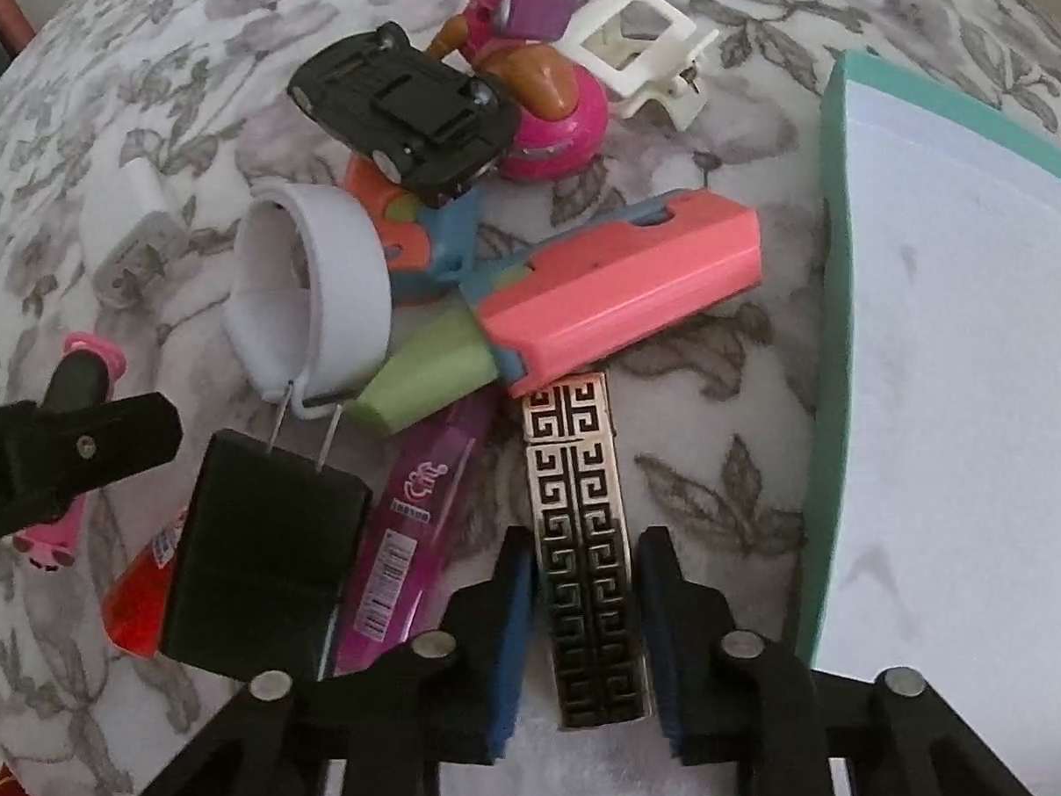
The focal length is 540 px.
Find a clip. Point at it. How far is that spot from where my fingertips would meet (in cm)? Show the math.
Where the fingertips would meet: pixel (585, 550), depth ≈ 12.9 cm
Clip: pixel (585, 539), depth ≈ 11.1 cm
Forward = object depth − fingertip depth = 11.1 − 12.9 = -1.8 cm
Right of the fingertips ≈ 0.0 cm
Down from the fingertips ≈ -0.8 cm
Total distance = √(forward² + right² + down²) = √((-1.8)² + 0.0² + (-0.8)²) = 2.0 cm
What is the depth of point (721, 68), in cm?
17.3
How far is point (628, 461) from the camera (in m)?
0.133
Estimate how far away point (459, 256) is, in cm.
13.5
